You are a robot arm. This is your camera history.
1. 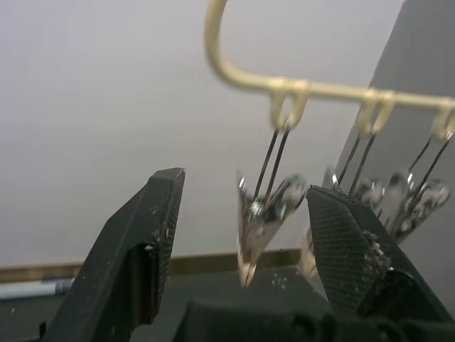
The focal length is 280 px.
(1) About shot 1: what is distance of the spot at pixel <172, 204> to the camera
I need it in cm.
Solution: 8
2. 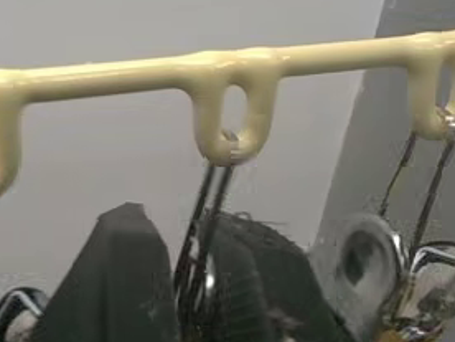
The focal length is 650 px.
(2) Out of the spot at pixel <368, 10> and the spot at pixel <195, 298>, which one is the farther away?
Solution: spot at pixel <368, 10>
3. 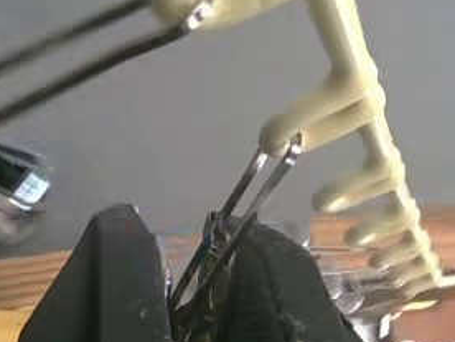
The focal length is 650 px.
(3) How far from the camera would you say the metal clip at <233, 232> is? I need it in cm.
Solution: 9
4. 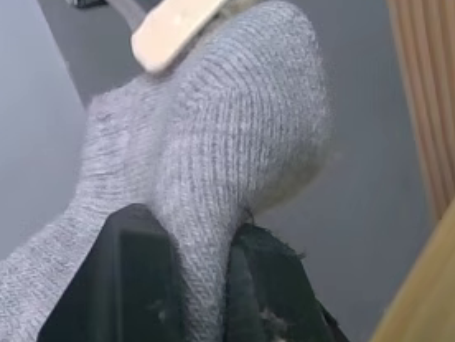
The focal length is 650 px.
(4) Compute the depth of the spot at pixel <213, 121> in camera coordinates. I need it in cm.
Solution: 9
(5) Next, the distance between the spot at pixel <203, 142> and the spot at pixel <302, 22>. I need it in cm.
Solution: 3
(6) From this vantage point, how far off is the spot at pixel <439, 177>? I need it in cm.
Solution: 45
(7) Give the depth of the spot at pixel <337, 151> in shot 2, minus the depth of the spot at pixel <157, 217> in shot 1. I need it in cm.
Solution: 91
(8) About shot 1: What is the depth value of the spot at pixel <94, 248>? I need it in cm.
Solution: 7
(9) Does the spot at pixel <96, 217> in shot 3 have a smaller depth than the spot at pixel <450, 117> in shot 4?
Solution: yes
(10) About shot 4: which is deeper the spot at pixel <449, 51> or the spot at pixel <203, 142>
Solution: spot at pixel <449, 51>
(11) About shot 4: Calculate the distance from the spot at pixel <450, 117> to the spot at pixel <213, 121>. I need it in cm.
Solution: 38
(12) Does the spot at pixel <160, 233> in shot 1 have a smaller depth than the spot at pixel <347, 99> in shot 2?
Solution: yes
